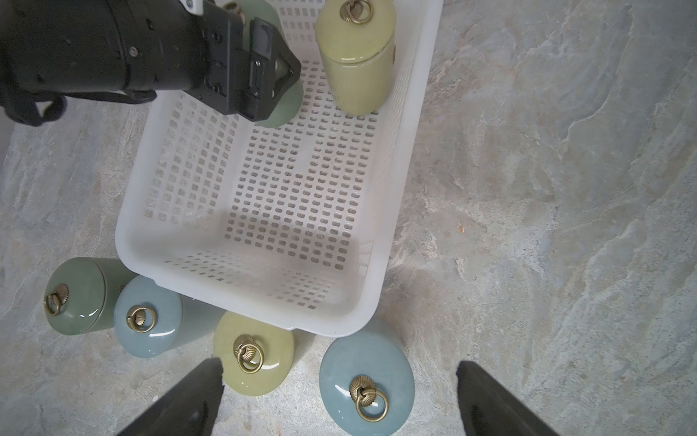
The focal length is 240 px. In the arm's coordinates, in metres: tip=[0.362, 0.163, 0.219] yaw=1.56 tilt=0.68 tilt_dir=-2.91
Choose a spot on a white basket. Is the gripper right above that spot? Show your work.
White basket: at (257, 217)
Spot straight below the gripper: (364, 323)
Gap right in the picture: about -0.152 m
Gap up in the picture: about 0.109 m
Picture right, in the arm's axes = (cos(yaw), sin(yaw)) = (cos(1.56), sin(1.56)) = (0.011, 1.000)
Picture up, in the arm's axes = (-sin(yaw), cos(yaw)) = (-1.000, 0.011)
Move = gap right * picture right + gap up * picture up = -0.152 * (0.011, 1.000) + 0.109 * (-1.000, 0.011) = (-0.111, -0.151) m
Goal = tip + move = (0.362, 0.163) + (-0.111, -0.151) = (0.251, 0.012) m
Length of the move = sqrt((-0.111)^2 + (-0.151)^2) = 0.187 m
Lined up (within 0.02 m)? 0.187 >= 0.02, so no
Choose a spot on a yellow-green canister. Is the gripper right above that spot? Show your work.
Yellow-green canister: at (354, 26)
Spot straight below the gripper: (364, 323)
Gap right in the picture: about -0.004 m
Gap up in the picture: about 0.251 m
Picture right, in the arm's axes = (cos(yaw), sin(yaw)) = (cos(1.56), sin(1.56)) = (0.011, 1.000)
Picture up, in the arm's axes = (-sin(yaw), cos(yaw)) = (-1.000, 0.011)
Move = gap right * picture right + gap up * picture up = -0.004 * (0.011, 1.000) + 0.251 * (-1.000, 0.011) = (-0.251, -0.001) m
Goal = tip + move = (0.362, 0.163) + (-0.251, -0.001) = (0.111, 0.162) m
Length of the move = sqrt((-0.251)^2 + (-0.001)^2) = 0.251 m
Lined up (within 0.02 m)? 0.251 >= 0.02, so no
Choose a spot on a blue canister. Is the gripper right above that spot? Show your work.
Blue canister: at (366, 376)
Spot straight below the gripper: (364, 323)
Gap right in the picture: about 0.000 m
Gap up in the picture: about -0.040 m
Picture right, in the arm's axes = (cos(yaw), sin(yaw)) = (cos(1.56), sin(1.56)) = (0.011, 1.000)
Picture up, in the arm's axes = (-sin(yaw), cos(yaw)) = (-1.000, 0.011)
Move = gap right * picture right + gap up * picture up = 0.000 * (0.011, 1.000) + (-0.040) * (-1.000, 0.011) = (0.040, 0.000) m
Goal = tip + move = (0.362, 0.163) + (0.040, 0.000) = (0.402, 0.163) m
Length of the move = sqrt(0.040^2 + 0.000^2) = 0.040 m
Lined up (within 0.02 m)? 0.040 >= 0.02, so no
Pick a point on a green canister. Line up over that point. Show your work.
Green canister: at (85, 285)
Spot straight below the gripper: (364, 323)
Gap right in the picture: about -0.302 m
Gap up in the picture: about 0.025 m
Picture right, in the arm's axes = (cos(yaw), sin(yaw)) = (cos(1.56), sin(1.56)) = (0.011, 1.000)
Picture up, in the arm's axes = (-sin(yaw), cos(yaw)) = (-1.000, 0.011)
Move = gap right * picture right + gap up * picture up = -0.302 * (0.011, 1.000) + 0.025 * (-1.000, 0.011) = (-0.028, -0.302) m
Goal = tip + move = (0.362, 0.163) + (-0.028, -0.302) = (0.334, -0.139) m
Length of the move = sqrt((-0.028)^2 + (-0.302)^2) = 0.303 m
Lined up before the move (within 0.02 m)? 0.303 >= 0.02, so no
